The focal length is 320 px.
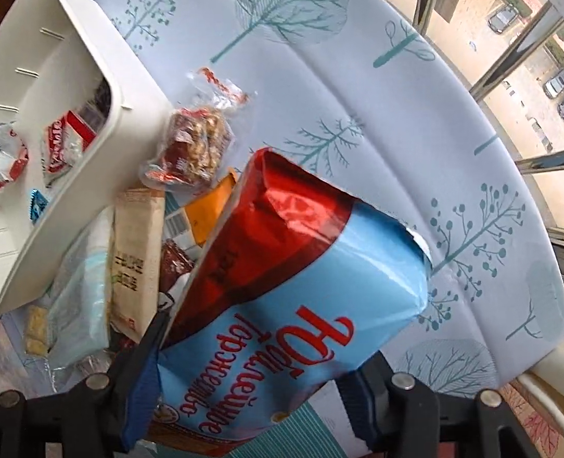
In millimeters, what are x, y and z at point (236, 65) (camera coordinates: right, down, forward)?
(-31, -122, 213)

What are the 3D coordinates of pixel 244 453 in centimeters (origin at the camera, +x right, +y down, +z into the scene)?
(-3.1, 21.9, 25.3)

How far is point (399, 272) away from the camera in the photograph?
0.239 feet

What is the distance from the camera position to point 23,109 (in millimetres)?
278

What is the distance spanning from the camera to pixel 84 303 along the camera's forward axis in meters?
0.188

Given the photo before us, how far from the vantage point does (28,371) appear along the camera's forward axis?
1.141 ft

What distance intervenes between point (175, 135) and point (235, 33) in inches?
3.93

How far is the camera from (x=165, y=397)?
0.303ft

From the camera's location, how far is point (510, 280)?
181 millimetres

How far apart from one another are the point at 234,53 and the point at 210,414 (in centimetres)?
23.0

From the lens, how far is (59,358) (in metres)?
0.197

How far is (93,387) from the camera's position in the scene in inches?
2.59

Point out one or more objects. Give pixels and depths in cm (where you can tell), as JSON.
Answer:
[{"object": "barred window", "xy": [549, 33]}, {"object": "blue-and-red bag", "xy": [290, 284], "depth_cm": 7.2}]

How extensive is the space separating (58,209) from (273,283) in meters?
0.171

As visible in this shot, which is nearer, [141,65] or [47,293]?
[141,65]

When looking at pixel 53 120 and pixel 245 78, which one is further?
pixel 53 120

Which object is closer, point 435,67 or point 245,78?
point 435,67

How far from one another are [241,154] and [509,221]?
196mm
